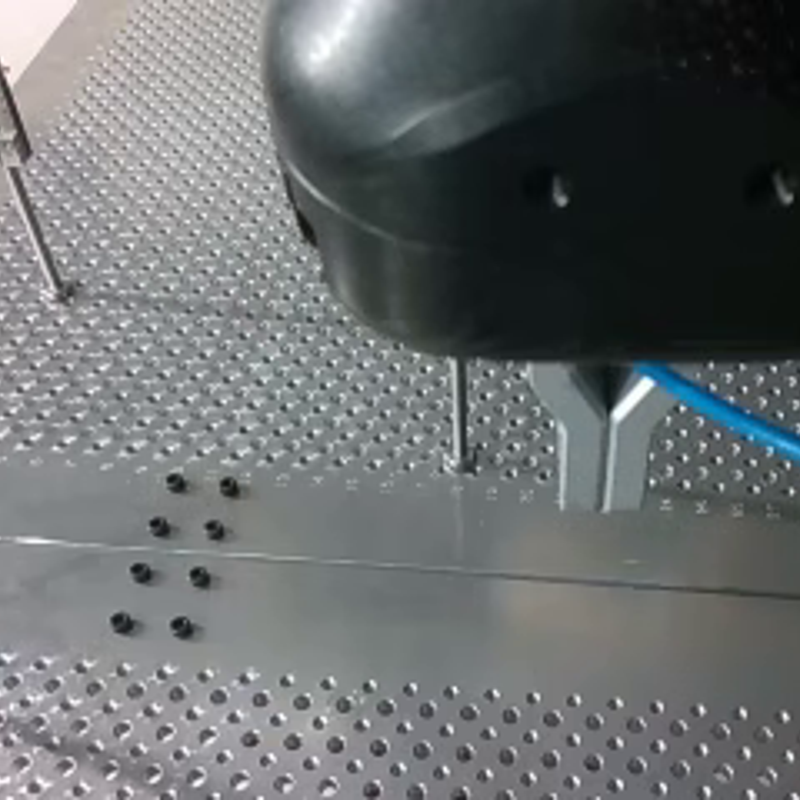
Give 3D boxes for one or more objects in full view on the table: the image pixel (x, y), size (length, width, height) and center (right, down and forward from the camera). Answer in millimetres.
- metal rod: [461, 458]; [25, 10, 58]; [36, 11, 573] mm

